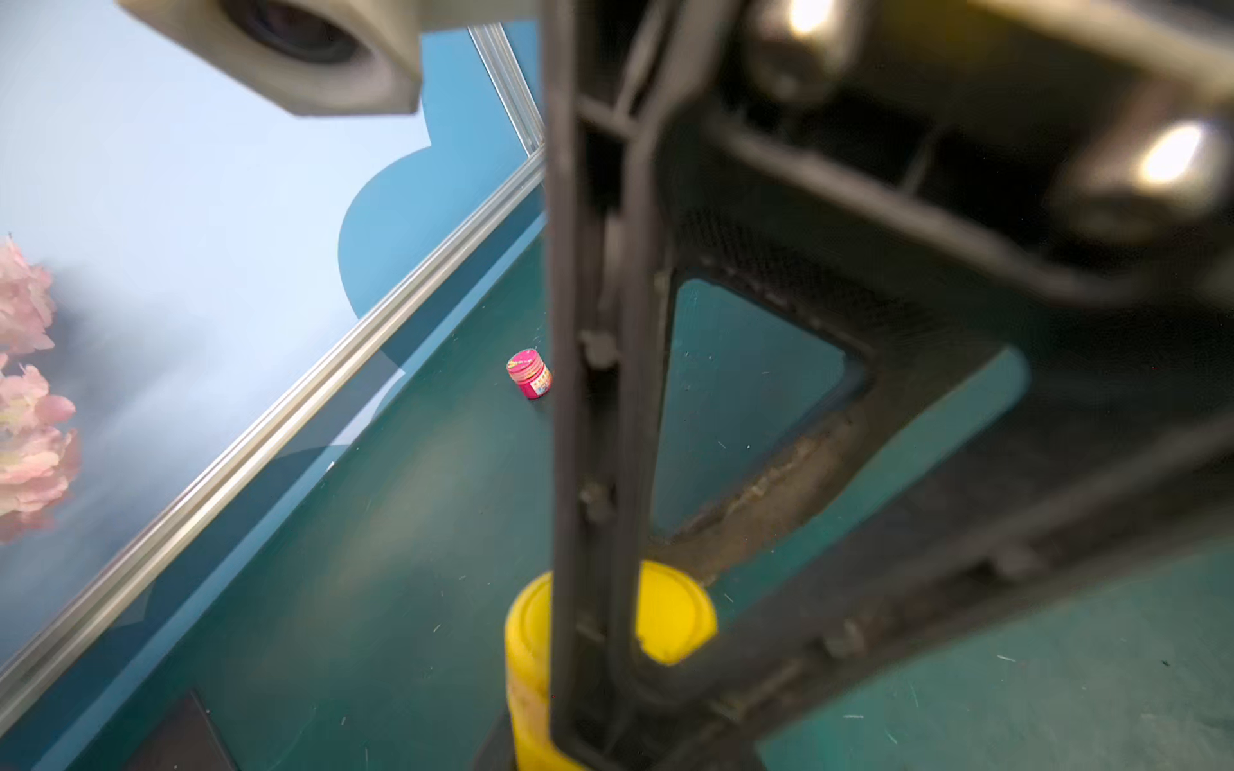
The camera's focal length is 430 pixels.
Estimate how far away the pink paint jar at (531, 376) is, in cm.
37.6
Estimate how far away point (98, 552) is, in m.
0.38
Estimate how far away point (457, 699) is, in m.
0.25
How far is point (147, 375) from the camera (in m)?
0.39
